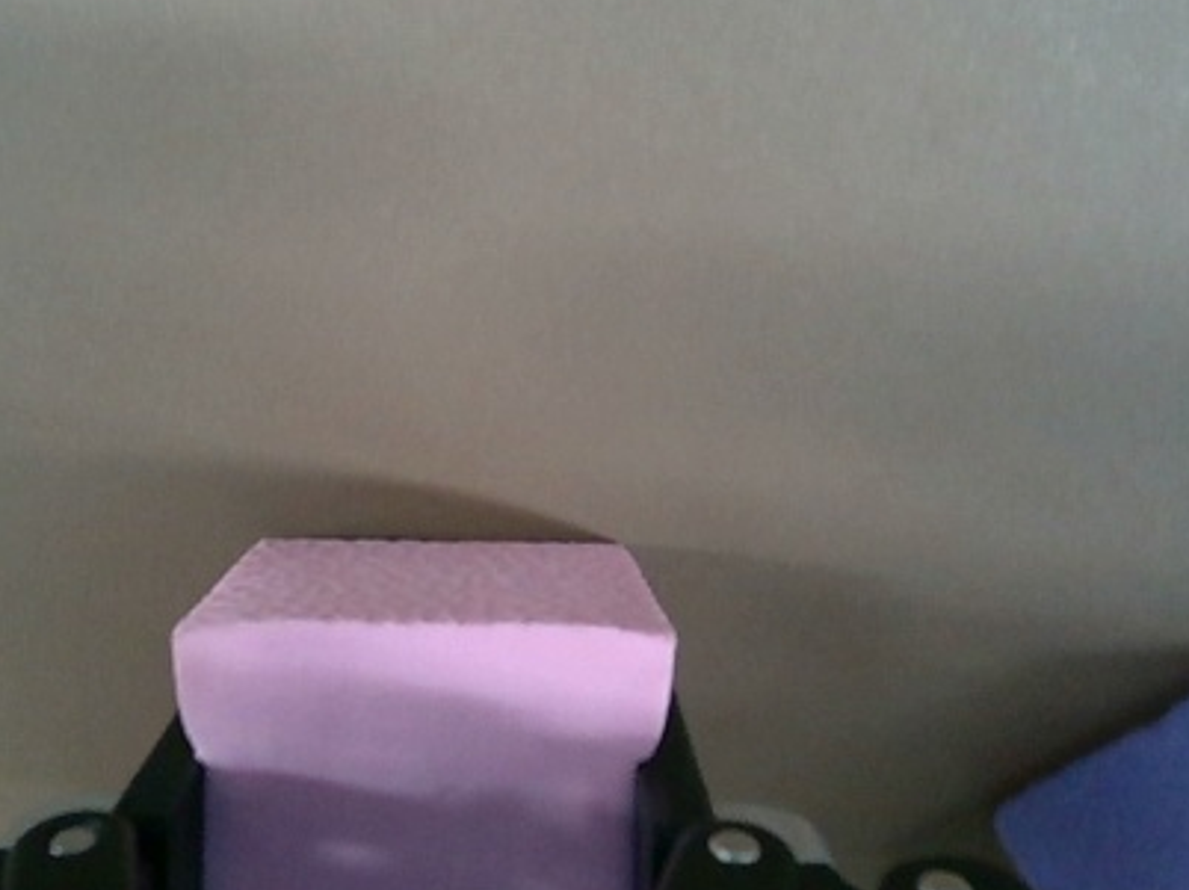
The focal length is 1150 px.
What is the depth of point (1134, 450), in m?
0.184
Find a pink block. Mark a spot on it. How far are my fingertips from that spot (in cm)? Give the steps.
Where the fingertips would meet: at (434, 777), depth: about 16.4 cm
Pink block: at (421, 722), depth: about 12.7 cm
Forward = object depth - fingertip depth = 12.7 - 16.4 = -3.7 cm
Right of the fingertips: about 0.1 cm
Down from the fingertips: about -2.0 cm
Straight-line distance = sqrt(forward^2 + right^2 + down^2) = sqrt((-3.7)^2 + 0.1^2 + (-2.0)^2) = 4.2 cm
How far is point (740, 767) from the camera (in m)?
0.201
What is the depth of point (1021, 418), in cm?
18.3
